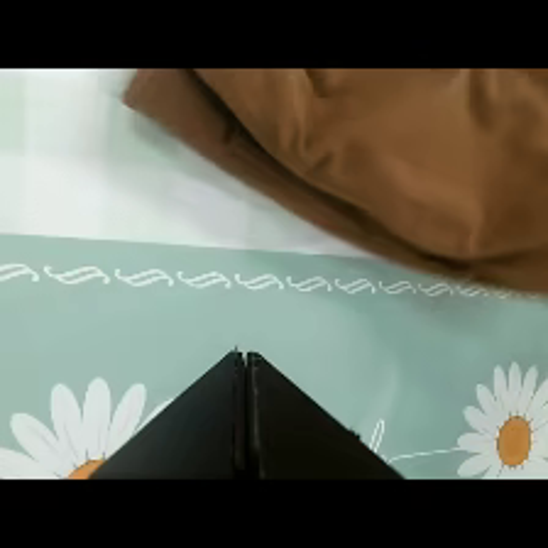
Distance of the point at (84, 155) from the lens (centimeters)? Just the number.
29.2
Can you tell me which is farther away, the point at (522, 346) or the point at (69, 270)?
point at (522, 346)
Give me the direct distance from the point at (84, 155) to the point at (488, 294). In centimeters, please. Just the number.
29.1
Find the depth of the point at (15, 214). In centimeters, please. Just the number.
27.8
